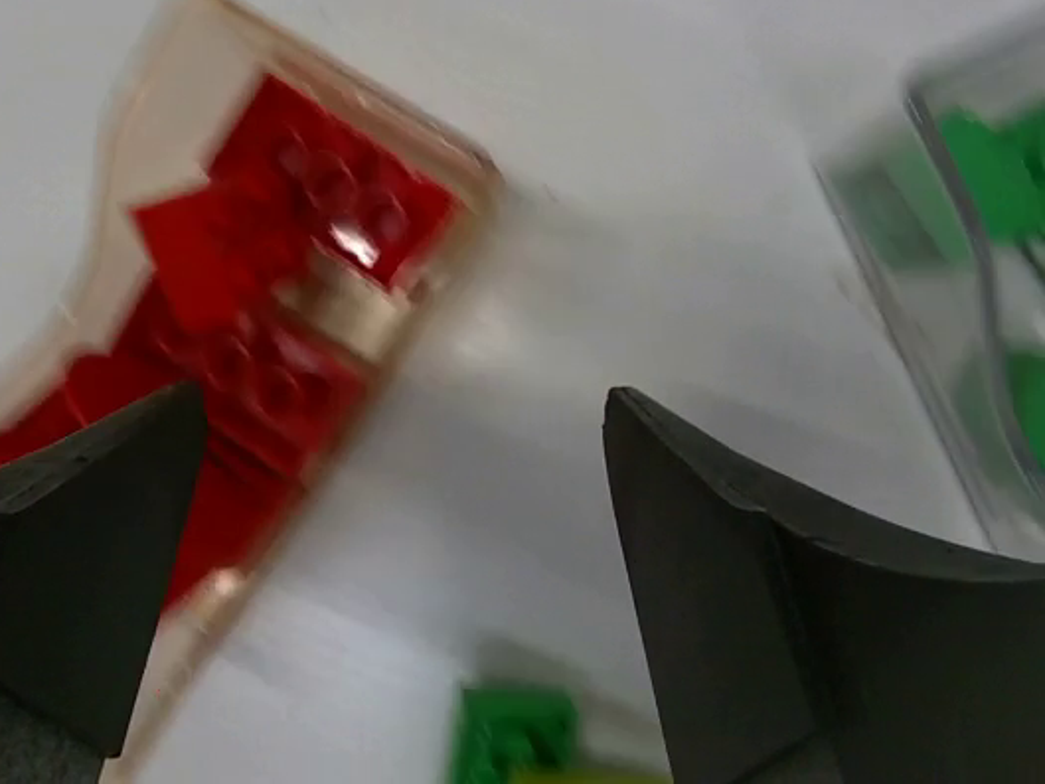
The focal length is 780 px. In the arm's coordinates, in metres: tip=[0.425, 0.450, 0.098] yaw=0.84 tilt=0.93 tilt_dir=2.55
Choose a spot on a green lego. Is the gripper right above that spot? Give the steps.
Green lego: at (512, 725)
Where the gripper would land: (456, 383)
Error right in the picture ≈ 0.016 m
Error up in the picture ≈ -0.089 m
Picture right, in the arm's axes = (cos(yaw), sin(yaw)) = (cos(0.84), sin(0.84)) = (0.667, 0.745)
Picture up, in the arm's axes = (-sin(yaw), cos(yaw)) = (-0.745, 0.667)
Move = error right * picture right + error up * picture up = 0.016 * (0.667, 0.745) + (-0.089) * (-0.745, 0.667) = (0.077, -0.047) m
Goal = tip + move = (0.425, 0.450) + (0.077, -0.047) = (0.502, 0.403) m
Length of the move = sqrt(0.077^2 + (-0.047)^2) = 0.090 m
Lined up (within 0.02 m)? 0.090 >= 0.02, so no
